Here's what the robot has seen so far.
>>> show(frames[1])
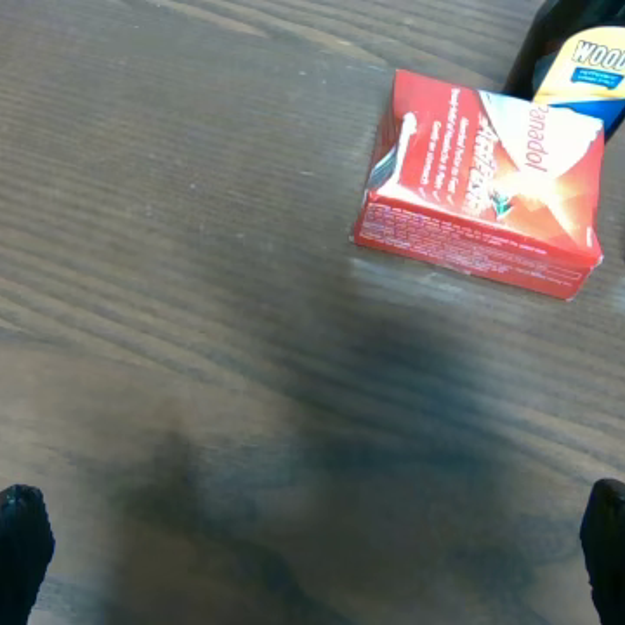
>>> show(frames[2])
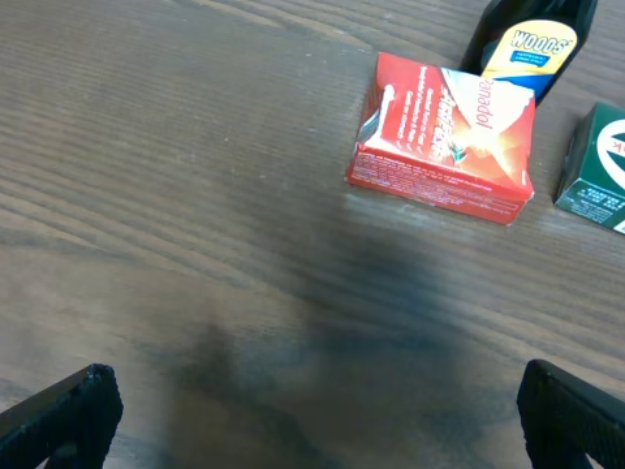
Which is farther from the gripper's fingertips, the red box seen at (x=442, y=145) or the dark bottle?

the dark bottle

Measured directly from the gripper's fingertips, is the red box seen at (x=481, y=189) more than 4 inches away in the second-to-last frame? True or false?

true

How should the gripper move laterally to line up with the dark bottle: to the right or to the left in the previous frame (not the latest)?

right

